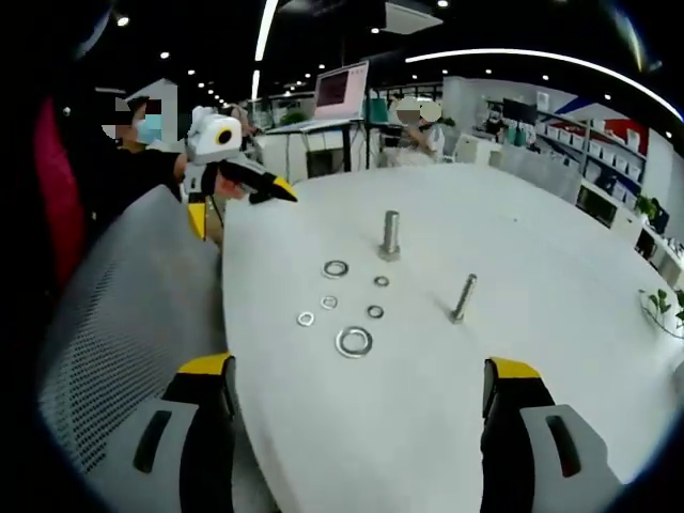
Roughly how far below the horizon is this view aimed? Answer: 39°.
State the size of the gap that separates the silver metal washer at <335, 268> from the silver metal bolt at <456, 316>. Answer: 14.1 cm.
